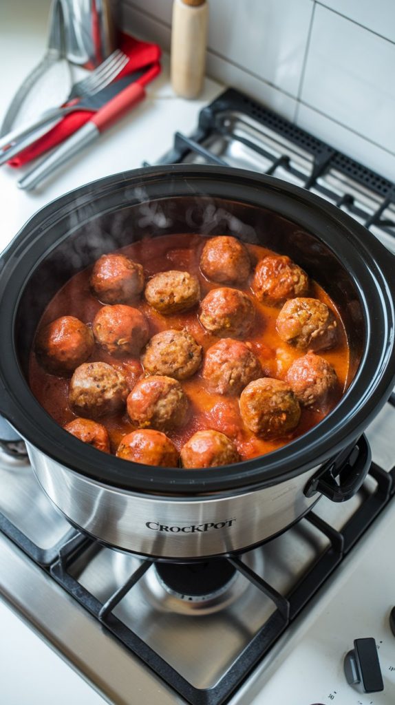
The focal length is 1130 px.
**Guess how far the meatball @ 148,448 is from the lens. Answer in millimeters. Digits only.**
866

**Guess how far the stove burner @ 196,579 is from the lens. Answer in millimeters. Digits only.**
972

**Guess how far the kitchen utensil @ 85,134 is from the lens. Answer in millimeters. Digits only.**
1205

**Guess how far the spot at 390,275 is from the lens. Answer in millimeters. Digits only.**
911

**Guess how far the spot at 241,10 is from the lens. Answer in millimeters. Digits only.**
1193

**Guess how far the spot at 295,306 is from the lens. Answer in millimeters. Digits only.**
962

